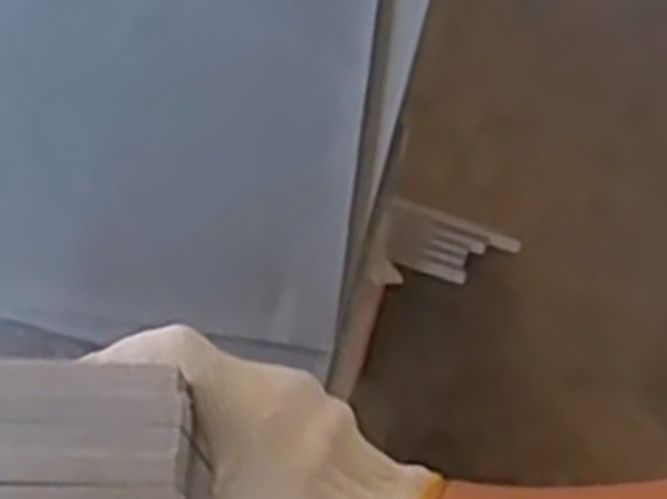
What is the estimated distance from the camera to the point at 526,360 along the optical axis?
4.461 feet

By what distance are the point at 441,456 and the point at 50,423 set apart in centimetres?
93.5

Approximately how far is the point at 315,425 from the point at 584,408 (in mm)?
928

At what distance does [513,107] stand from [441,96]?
3.55 inches

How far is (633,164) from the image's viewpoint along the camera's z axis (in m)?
1.458

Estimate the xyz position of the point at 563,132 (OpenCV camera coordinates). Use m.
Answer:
(0.278, -0.143, 1.461)

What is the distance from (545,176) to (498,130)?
7.8 cm

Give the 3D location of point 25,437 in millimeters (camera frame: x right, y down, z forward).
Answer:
(-105, 64, 412)

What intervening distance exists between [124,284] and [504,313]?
2.372 feet

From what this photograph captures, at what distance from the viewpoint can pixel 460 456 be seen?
1317 millimetres

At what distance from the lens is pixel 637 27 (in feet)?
4.961

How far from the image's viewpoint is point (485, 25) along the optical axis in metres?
1.479

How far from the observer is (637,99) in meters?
1.482

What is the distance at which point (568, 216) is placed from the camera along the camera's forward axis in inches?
55.93

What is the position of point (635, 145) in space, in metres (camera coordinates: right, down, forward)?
(0.367, -0.127, 1.468)

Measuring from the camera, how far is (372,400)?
1.312 metres

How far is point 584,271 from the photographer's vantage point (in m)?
1.400
